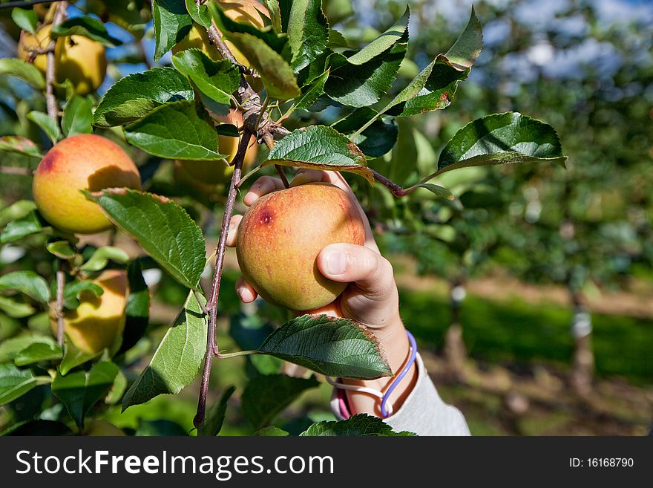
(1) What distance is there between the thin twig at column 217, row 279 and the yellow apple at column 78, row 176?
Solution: Approximately 16.8 cm.
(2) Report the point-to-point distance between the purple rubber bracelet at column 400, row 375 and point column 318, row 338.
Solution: Around 14.9 cm, point to point.
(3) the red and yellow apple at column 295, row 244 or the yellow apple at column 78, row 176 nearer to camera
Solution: The red and yellow apple sits closer.
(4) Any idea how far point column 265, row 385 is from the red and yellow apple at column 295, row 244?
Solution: Somewhere around 17.5 cm.
